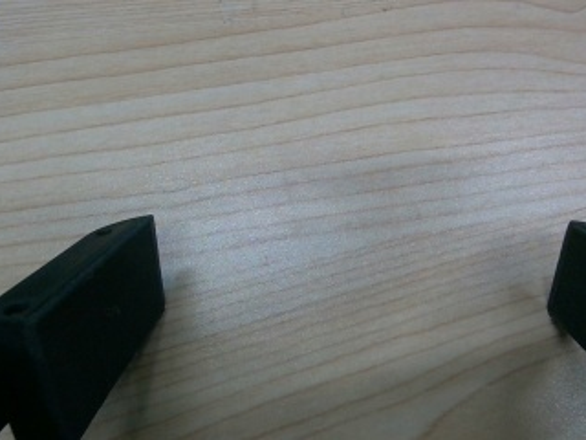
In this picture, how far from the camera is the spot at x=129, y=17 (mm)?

Roughly 177 millimetres.

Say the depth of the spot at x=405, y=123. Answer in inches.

The camera is 6.1 inches from the spot at x=405, y=123.

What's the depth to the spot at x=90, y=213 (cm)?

About 14.1 centimetres.

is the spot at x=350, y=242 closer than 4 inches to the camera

no

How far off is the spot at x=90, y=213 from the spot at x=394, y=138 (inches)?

They're about 4.5 inches apart.

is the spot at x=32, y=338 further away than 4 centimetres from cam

yes

